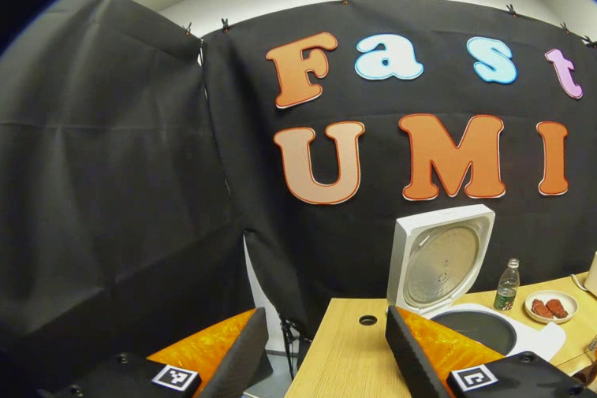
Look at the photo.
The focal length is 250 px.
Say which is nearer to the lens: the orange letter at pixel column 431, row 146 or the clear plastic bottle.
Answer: The clear plastic bottle
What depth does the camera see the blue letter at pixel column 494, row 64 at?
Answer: 59.4 cm
